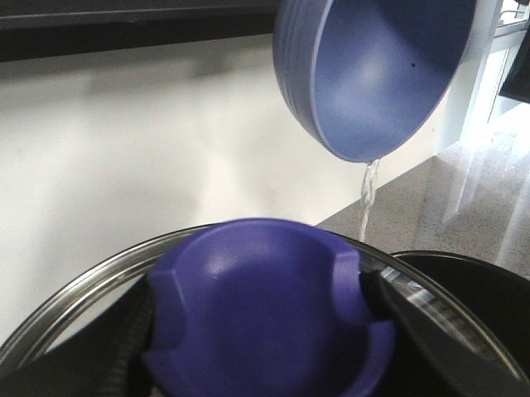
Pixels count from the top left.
- Compute the depth of the light blue bowl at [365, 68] in camera coordinates. Round it. Reply in plain English.
- Around 13 inches.
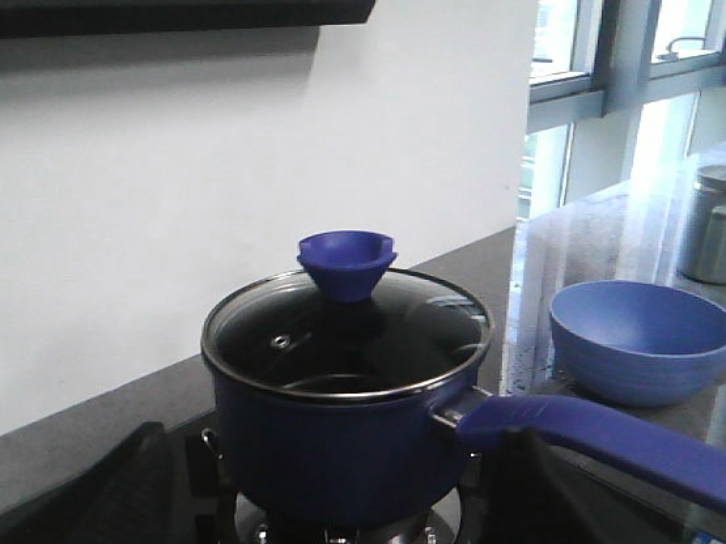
- Compute the depth of the pot at [343, 360] in camera coordinates. Round it. Reply in plain English.
- Around 13 inches.
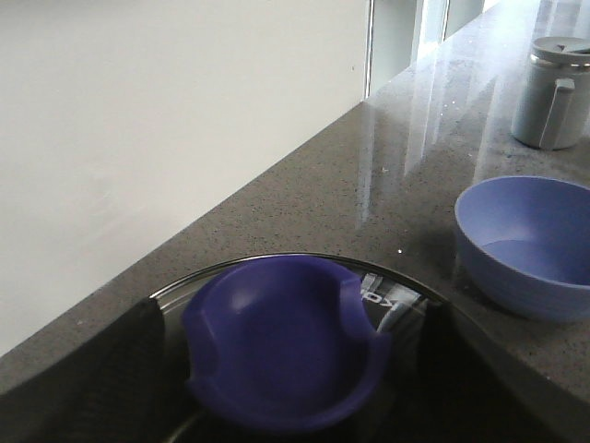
- Compute the depth of the blue bowl at [523, 226] in camera coordinates. Round it. Reply in plain English.
- Around 17 inches.
